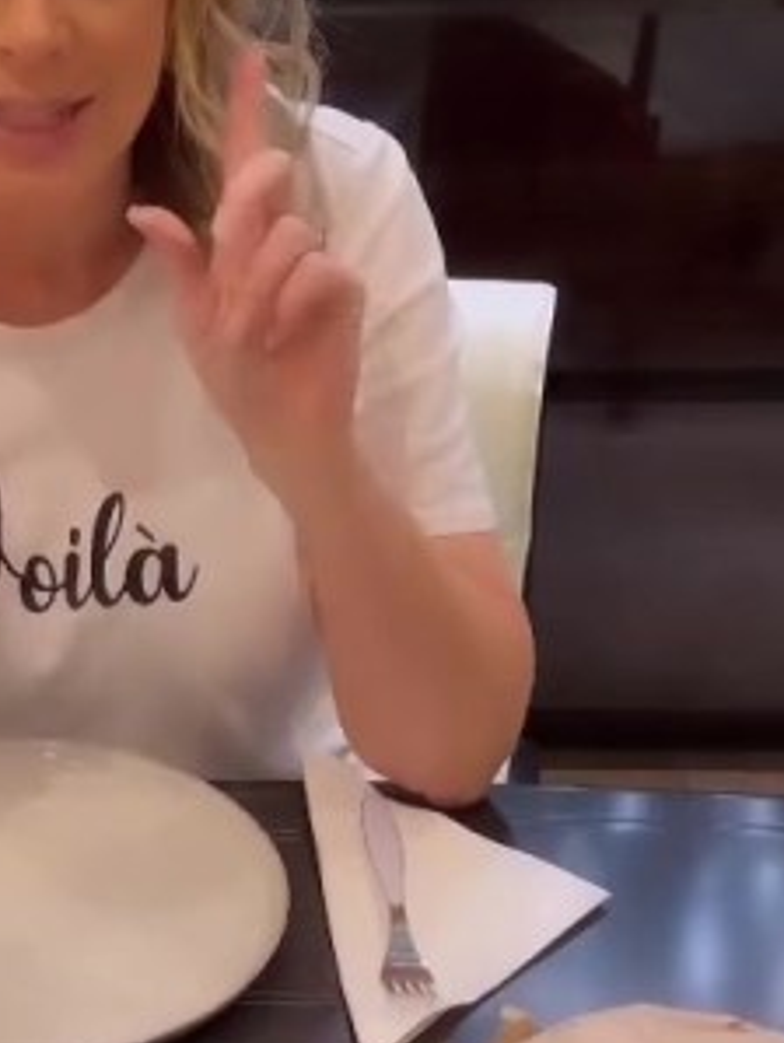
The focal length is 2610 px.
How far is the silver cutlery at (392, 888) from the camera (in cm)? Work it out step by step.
Opposite edges: (365, 783), (413, 999)
Real size ≈ 11.1 cm
Size in pixels = √((413 - 365)² + (999 - 783)²) = 221 px
Depth = focal length · real size / size in pixels = 2610 · 11.1 / 221 = 131.1 cm
